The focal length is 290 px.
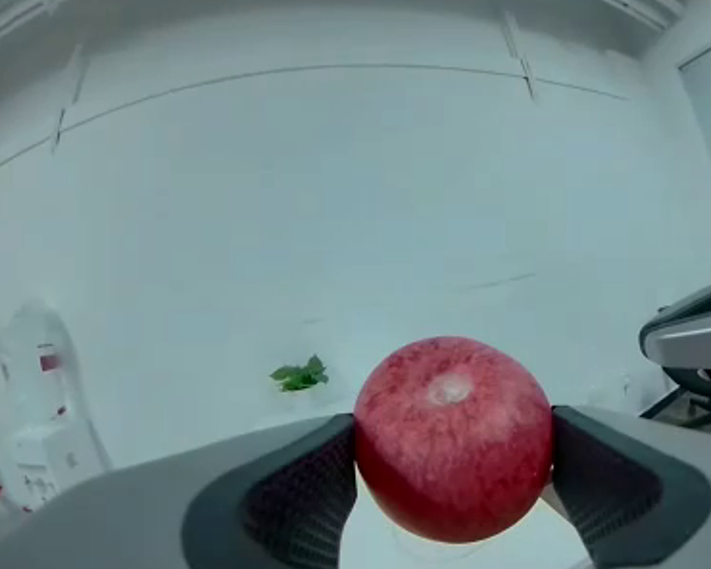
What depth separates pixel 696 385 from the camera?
0.655 metres

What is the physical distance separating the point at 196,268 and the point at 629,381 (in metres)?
2.166

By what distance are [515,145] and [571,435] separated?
1.472 meters

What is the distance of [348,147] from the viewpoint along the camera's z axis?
114.3cm

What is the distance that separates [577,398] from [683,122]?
6.921 feet

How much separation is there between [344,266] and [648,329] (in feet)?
3.365

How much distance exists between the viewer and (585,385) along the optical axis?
1094 mm

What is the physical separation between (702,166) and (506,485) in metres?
2.538

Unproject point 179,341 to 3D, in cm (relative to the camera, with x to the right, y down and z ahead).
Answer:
(-68.1, 21.1, 110.1)

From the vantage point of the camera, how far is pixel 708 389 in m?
0.592

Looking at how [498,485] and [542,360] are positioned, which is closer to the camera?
[498,485]

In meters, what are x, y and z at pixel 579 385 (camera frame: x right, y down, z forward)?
(1.061, 0.521, 1.095)

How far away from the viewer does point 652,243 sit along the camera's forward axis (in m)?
1.127

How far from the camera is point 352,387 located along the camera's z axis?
109.8 cm

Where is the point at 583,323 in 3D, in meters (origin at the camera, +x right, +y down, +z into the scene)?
(1.082, 0.205, 1.108)

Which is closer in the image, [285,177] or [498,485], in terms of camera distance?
[498,485]

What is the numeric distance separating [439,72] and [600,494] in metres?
1.584

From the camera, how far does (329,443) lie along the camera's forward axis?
7.6cm

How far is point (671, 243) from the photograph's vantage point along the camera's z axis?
3.703ft

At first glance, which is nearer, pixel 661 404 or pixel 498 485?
pixel 498 485

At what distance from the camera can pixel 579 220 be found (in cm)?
113.2
